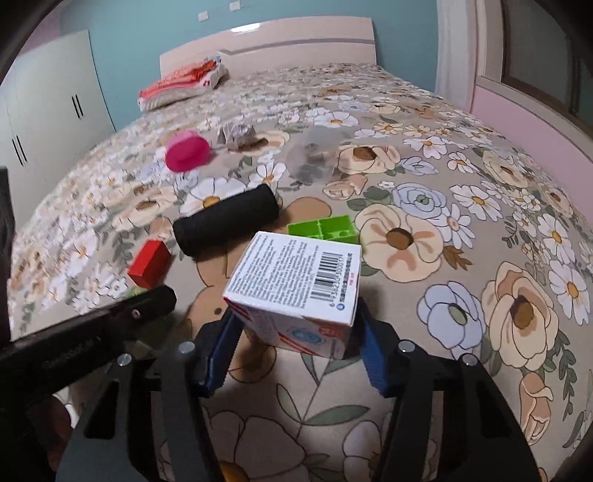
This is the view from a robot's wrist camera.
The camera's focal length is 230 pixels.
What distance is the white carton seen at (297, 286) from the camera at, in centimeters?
8.8
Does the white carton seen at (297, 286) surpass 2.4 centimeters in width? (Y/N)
Y
